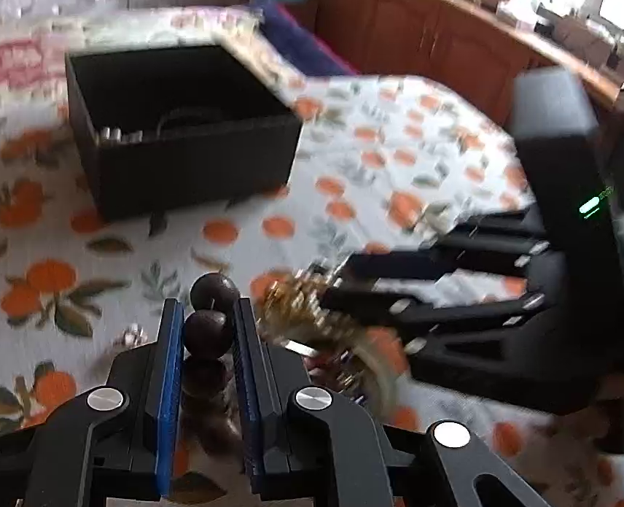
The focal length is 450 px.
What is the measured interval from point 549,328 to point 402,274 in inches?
3.94

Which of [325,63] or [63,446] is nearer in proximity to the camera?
[63,446]

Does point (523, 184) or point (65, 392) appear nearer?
point (65, 392)

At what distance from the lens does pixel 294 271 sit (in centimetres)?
25.7

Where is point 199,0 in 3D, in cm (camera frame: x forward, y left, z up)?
(193.2, 51.6, 126.0)

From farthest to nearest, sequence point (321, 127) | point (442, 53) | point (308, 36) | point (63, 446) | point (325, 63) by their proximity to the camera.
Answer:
point (442, 53) > point (308, 36) > point (325, 63) > point (321, 127) > point (63, 446)

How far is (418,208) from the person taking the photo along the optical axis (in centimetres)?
33.4

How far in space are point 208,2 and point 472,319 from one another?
2266 mm

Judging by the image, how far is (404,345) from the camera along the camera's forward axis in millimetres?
196

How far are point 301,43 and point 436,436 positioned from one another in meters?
1.353

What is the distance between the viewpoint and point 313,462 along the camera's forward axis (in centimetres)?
7.3

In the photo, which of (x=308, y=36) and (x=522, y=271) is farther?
(x=308, y=36)

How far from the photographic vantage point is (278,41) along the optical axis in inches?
49.77

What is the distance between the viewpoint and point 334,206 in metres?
0.309

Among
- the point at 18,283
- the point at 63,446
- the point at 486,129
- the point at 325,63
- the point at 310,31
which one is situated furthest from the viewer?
the point at 310,31

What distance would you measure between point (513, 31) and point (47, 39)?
142.8 cm

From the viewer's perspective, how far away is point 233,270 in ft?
0.808

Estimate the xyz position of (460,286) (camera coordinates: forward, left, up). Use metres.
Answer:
(0.286, -0.099, -0.023)

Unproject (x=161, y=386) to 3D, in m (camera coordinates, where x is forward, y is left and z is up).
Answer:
(0.083, 0.029, -0.027)

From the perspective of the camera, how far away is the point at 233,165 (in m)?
0.263

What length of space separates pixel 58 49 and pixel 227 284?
113.9cm

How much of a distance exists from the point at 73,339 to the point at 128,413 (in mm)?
138

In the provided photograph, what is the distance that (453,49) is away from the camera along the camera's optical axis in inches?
55.33
